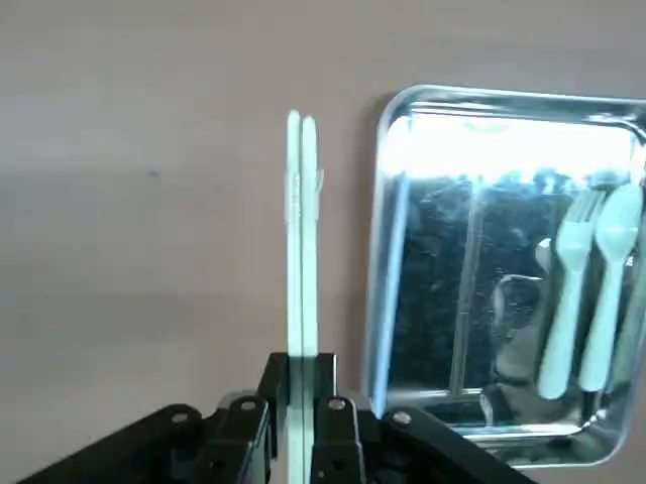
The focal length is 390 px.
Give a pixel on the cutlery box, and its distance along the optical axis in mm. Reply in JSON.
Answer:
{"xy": [383, 253], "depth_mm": 262}

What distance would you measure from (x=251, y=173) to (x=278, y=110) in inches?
1.70

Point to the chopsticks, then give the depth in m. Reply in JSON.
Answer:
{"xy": [302, 232], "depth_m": 0.148}

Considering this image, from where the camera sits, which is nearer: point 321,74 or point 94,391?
point 321,74

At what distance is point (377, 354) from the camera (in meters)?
0.272

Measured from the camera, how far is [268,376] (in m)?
0.130

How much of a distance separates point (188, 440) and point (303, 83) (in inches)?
8.33

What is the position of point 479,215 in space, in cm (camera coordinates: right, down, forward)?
(10.5, -2.2, 26.4)

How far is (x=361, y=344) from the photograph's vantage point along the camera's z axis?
279 millimetres

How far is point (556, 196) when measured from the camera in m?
0.266

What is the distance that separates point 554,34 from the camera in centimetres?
25.3

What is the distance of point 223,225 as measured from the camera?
0.839ft

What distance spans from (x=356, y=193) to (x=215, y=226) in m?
0.095

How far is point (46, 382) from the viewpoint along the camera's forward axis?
264 millimetres

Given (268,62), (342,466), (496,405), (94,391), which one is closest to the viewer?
(342,466)

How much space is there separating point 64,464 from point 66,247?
0.202 meters

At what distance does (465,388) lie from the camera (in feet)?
0.935

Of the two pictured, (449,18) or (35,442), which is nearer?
(449,18)

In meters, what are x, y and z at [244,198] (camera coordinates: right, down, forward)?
(-0.052, -0.032, 0.254)
